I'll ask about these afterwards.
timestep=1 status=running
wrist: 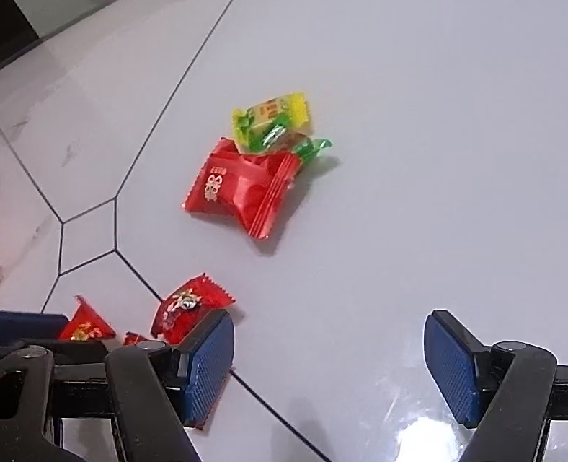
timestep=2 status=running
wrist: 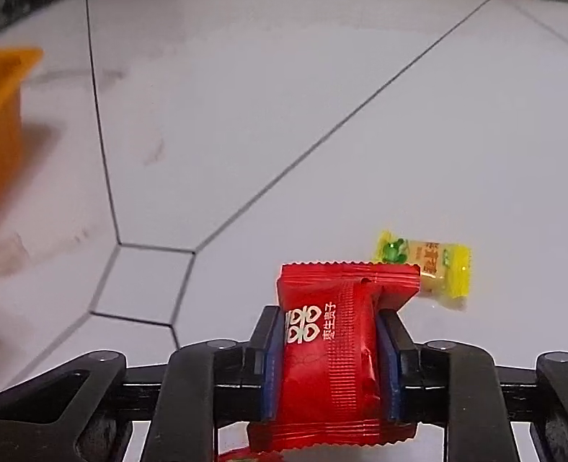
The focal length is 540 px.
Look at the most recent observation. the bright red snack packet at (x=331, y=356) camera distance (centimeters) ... 12.5
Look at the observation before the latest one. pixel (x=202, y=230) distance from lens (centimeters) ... 29.9
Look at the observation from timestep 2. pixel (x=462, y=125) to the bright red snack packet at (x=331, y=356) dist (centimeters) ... 25.1
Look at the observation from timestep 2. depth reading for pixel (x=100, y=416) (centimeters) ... 7.7
